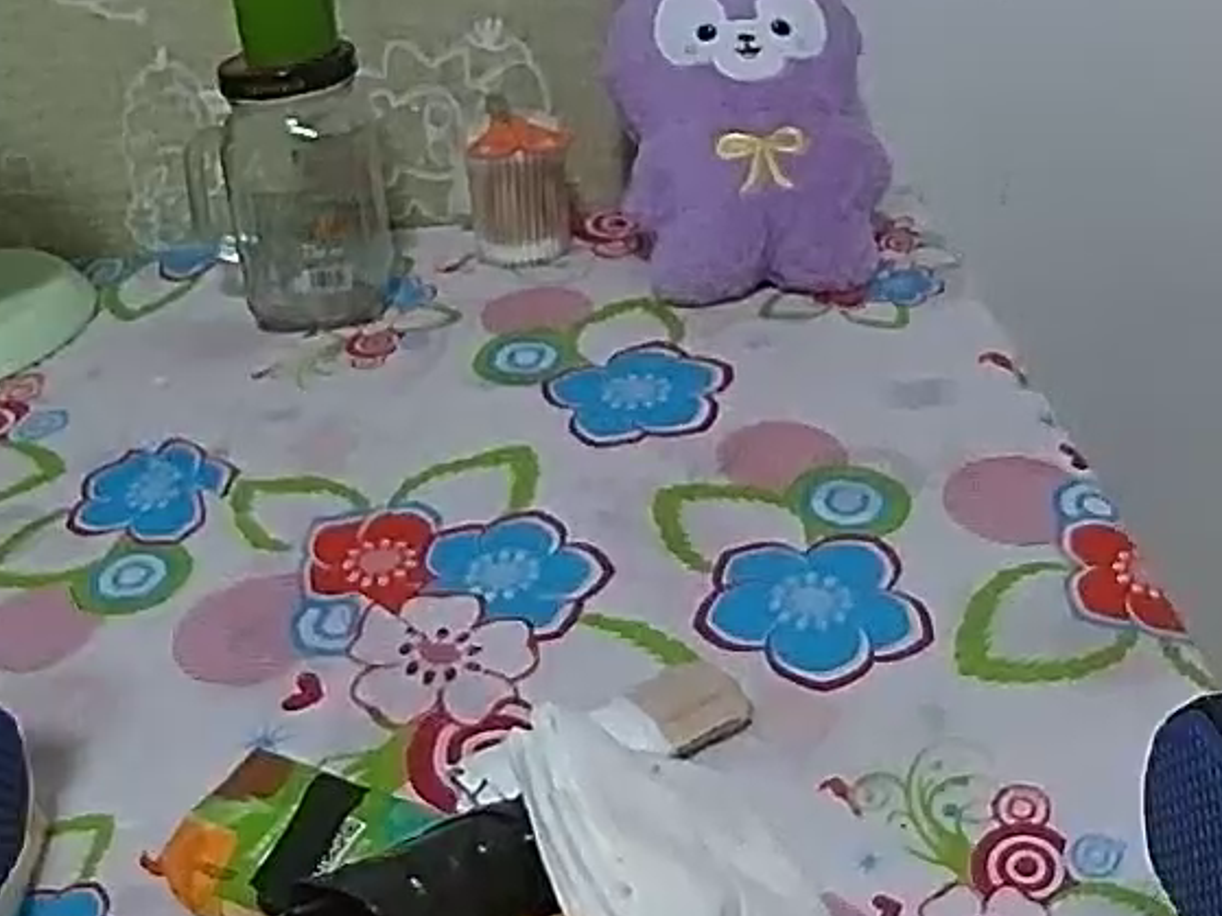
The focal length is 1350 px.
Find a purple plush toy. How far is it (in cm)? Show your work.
Location: (748, 112)
Opposite edges: (625, 130), (863, 96)
Size in the image = sqrt((863 - 625)^2 + (130 - 96)^2) = 240 px
Actual size: about 12.7 cm
Depth = focal length * actual size / size in the image = 1350 * 12.7 / 240 = 71.4 cm
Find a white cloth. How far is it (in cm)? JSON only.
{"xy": [683, 853], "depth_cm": 29.3}
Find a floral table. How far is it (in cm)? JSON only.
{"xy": [707, 569], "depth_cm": 48.3}
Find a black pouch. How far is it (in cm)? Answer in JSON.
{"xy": [423, 888], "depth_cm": 28.8}
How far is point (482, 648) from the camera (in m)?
0.455
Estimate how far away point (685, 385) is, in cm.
61.3
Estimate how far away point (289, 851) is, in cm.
34.3
